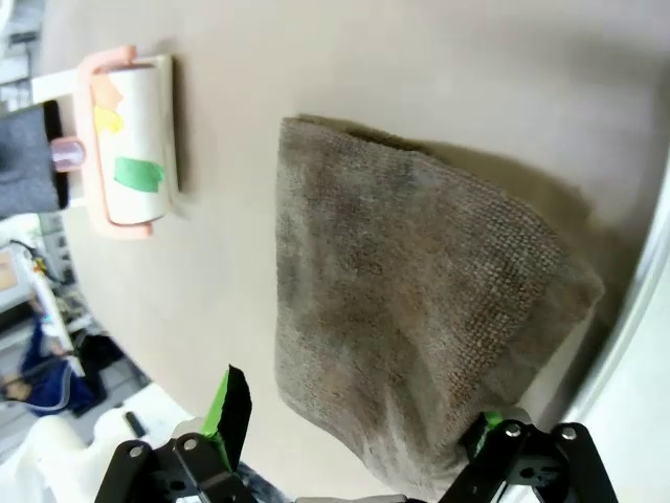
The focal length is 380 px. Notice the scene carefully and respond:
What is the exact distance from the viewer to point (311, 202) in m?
0.165

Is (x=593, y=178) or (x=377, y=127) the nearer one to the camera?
(x=593, y=178)

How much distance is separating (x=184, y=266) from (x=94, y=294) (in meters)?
0.399

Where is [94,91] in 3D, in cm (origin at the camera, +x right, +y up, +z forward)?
(-15.5, 10.8, 19.6)

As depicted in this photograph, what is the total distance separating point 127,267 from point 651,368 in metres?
0.483

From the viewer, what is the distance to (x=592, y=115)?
0.348ft

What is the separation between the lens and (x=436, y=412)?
0.125 meters

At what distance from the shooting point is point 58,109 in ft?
0.694

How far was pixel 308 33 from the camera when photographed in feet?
0.533

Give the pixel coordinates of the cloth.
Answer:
(419,304)

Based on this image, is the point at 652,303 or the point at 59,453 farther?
the point at 59,453

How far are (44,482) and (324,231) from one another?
2.391ft

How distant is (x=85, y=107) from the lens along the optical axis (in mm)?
203

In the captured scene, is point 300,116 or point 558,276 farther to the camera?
point 300,116

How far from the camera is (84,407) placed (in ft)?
6.893

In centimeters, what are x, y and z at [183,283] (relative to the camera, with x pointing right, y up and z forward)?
(-13.6, -2.2, 32.7)

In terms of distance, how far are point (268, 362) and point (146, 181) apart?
15.9 centimetres

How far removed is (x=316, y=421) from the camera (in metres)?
0.211
